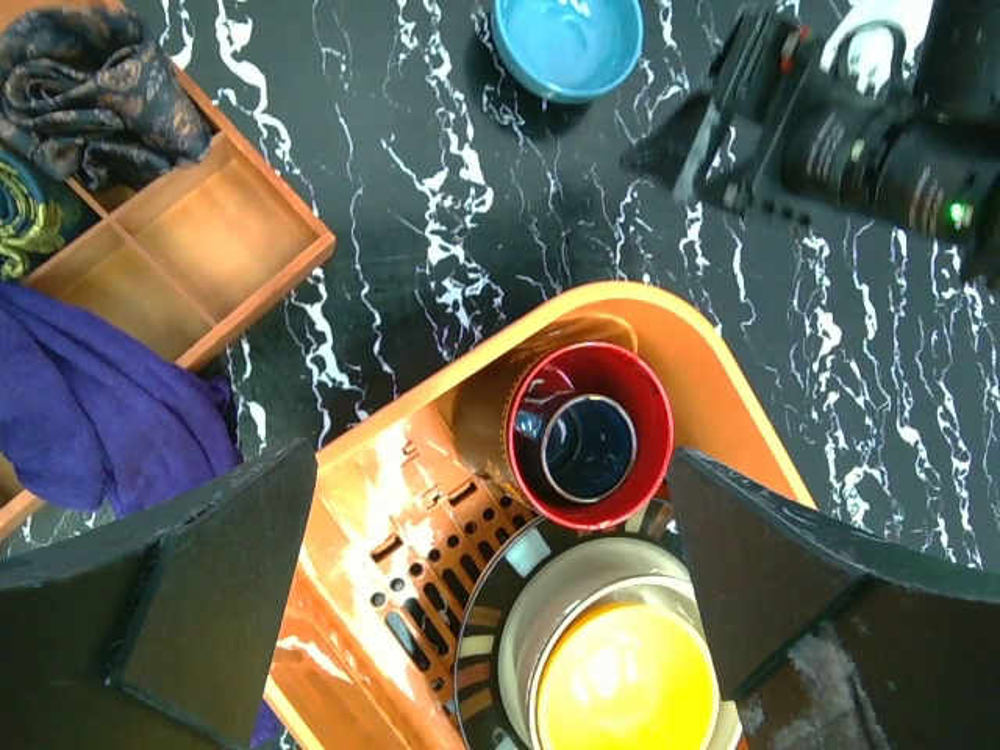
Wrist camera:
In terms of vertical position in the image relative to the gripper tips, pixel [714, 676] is further down.
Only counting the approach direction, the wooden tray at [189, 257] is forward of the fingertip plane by 0.234 metres.
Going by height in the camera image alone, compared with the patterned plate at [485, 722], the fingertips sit higher.
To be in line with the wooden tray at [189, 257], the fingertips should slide 0.203 metres to the left.
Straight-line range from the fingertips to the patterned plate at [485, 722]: 0.306 metres.
